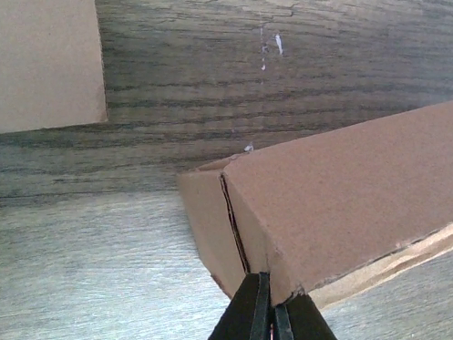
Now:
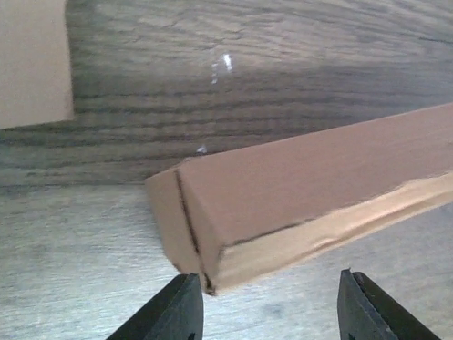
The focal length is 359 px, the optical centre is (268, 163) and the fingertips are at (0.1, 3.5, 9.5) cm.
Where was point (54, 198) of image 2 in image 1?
[85, 207]
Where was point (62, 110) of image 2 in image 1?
[93, 111]
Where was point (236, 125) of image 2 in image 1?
[288, 119]
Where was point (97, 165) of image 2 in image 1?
[132, 168]
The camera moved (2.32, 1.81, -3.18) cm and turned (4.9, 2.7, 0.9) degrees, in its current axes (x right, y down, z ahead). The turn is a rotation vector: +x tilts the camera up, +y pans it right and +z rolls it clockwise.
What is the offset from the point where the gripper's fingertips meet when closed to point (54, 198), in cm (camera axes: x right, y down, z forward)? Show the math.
Match in image 1: (85, 207)
Lens distortion: small
Corrected for the turn = (85, 207) rotated by (-4.9, -2.7, -0.9) degrees = (61, 243)
Parallax in y = 243 - 198 = 45 px
Pixels from centre = 243 - 163 = 80 px
Depth = (focal length × move down - pixels from centre × move ahead) / parallax = (359 × 1.81 - 80 × (-3.18)) / 45 = (649.79 - (-254.4)) / 45 = 904.19 / 45 = 20.1 cm
Right of the camera ≈ -12.2 cm
Down from the camera ≈ 2.0 cm
Offset = (right, down, depth) - fingertips = (-12.2, 2.0, 20.1) - (0.1, 3.5, 9.5) = (-12.3, -1.5, 10.6) cm
Would the fingertips close on that exact spot? no
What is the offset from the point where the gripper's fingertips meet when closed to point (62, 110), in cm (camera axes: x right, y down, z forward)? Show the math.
Match in image 1: (93, 111)
Lens distortion: small
Corrected for the turn = (93, 111) rotated by (-4.9, -2.7, -0.9) degrees = (73, 144)
Parallax in y = 144 - 110 = 34 px
Pixels from centre = 144 - 163 = -19 px
Depth = (focal length × move down - pixels from centre × move ahead) / parallax = (359 × 1.81 - (-19) × (-3.18)) / 34 = (649.79 - 60.42) / 34 = 589.37 / 34 = 17.3 cm
Right of the camera = (x - centre x) × depth / focal length = (62 - 268) × 17.3 / 359 = -9.9 cm
Down from the camera = (y - centre y) × depth / focal length = (110 - 163) × 17.3 / 359 = -2.6 cm
Offset = (right, down, depth) - fingertips = (-9.9, -2.6, 17.3) - (0.1, 3.5, 9.5) = (-10.0, -6.1, 7.8) cm
Would the fingertips close on that exact spot? no
